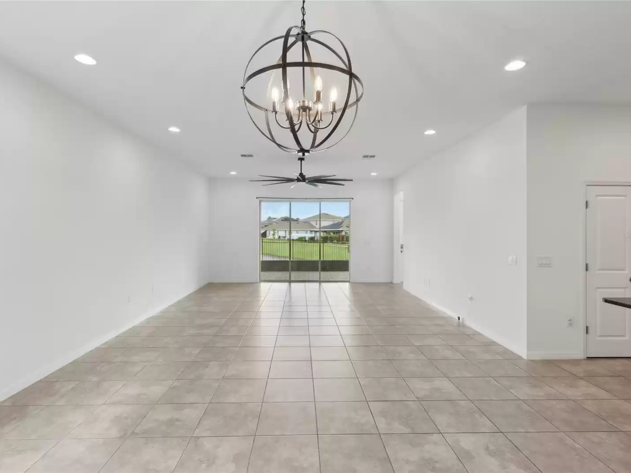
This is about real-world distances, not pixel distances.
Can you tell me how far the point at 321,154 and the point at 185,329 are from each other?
3864mm

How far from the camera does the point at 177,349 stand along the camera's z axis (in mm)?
4022

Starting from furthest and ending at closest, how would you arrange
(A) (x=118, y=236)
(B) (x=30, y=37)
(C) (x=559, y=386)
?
(A) (x=118, y=236) → (C) (x=559, y=386) → (B) (x=30, y=37)

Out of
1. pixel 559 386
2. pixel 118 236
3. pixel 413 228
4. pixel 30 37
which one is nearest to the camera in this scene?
pixel 30 37

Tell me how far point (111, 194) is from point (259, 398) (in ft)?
10.9

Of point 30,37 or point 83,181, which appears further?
point 83,181

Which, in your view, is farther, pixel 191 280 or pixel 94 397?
pixel 191 280

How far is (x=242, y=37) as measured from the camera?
8.13ft

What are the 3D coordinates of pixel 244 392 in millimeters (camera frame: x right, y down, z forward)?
(-647, 1413, 2985)

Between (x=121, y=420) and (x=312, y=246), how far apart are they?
736cm

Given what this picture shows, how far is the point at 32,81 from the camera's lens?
3073mm

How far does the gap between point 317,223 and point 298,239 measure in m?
0.72

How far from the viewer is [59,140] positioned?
3.43 meters

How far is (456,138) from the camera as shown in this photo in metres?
5.22

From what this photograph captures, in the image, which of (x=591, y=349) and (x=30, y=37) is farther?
(x=591, y=349)

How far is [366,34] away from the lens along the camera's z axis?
2.45 meters

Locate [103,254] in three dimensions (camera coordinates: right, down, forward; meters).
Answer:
(-2.71, 0.23, 4.16)

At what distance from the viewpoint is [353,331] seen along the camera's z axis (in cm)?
484

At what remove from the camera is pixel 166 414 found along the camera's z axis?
8.53 ft

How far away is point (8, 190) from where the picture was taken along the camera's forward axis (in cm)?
281

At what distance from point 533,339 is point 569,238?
1241 mm

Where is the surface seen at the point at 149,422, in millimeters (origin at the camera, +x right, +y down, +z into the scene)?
(-1266, 1419, 2492)

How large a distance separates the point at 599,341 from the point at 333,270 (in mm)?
6446
